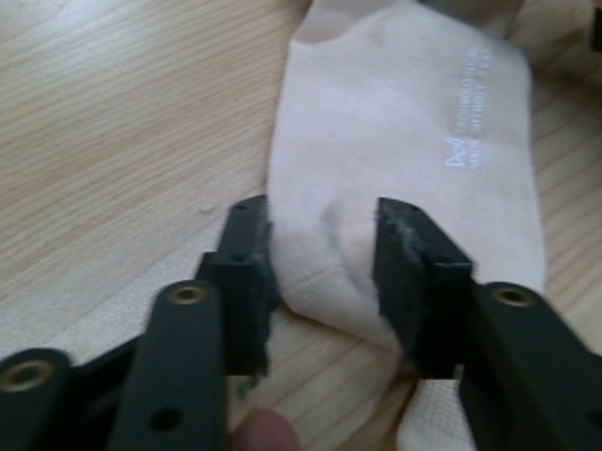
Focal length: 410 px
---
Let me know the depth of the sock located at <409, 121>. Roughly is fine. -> 12 centimetres
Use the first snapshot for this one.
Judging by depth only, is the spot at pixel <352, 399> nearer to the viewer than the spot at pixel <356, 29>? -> yes
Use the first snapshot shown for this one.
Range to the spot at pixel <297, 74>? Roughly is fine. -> 13 centimetres
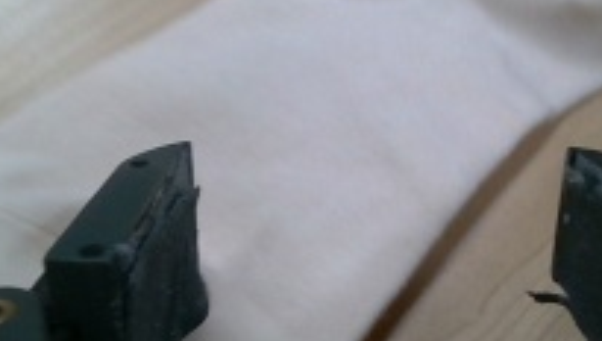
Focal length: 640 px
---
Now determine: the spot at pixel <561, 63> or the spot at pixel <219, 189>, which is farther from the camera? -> the spot at pixel <561, 63>
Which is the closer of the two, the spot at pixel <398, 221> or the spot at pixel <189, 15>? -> the spot at pixel <398, 221>
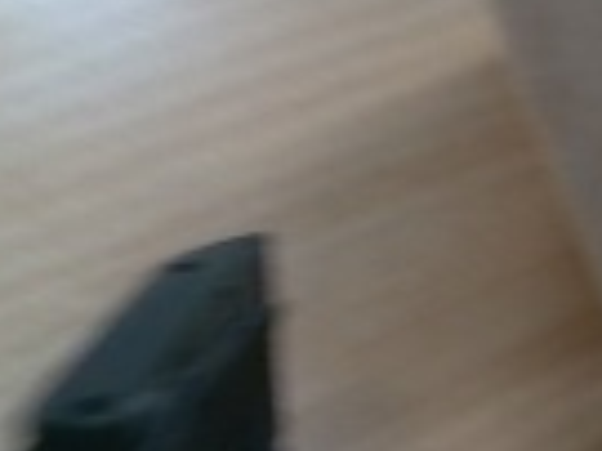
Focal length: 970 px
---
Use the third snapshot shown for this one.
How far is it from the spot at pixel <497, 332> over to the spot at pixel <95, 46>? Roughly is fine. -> 7 centimetres
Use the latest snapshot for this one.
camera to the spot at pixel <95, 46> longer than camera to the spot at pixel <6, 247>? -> yes
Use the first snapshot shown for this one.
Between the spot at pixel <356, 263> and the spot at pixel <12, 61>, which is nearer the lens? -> the spot at pixel <356, 263>
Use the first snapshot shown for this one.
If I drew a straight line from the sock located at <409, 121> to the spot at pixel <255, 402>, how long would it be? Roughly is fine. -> 9 centimetres
